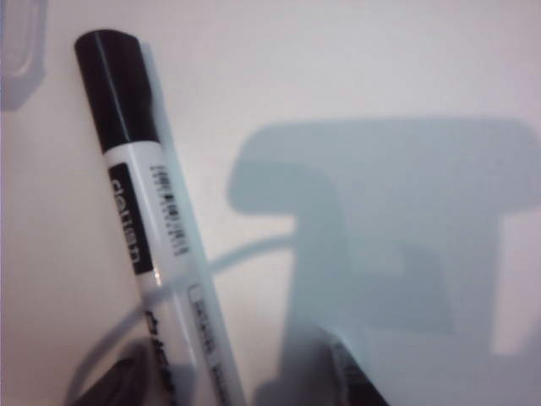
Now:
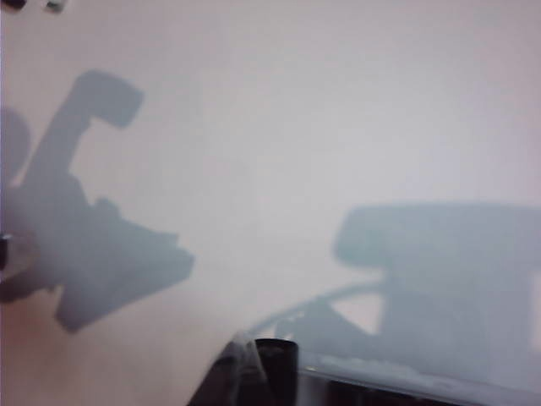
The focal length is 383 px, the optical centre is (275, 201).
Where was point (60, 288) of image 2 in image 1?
out of view
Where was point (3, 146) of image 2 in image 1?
out of view
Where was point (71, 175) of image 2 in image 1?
out of view
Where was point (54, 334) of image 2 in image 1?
out of view
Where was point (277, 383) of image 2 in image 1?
moved
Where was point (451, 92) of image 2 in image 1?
out of view
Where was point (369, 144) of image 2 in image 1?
out of view
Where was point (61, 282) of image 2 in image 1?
out of view
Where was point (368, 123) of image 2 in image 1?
out of view
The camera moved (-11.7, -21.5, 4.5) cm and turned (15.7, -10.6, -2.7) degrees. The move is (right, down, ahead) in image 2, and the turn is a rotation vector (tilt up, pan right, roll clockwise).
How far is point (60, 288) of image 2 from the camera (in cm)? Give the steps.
Match in image 1: out of view, so can't triangulate
Depth by eye ≈ 20.2 cm
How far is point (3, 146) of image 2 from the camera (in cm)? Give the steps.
Match in image 1: out of view, so can't triangulate
Depth by eye ≈ 25.1 cm
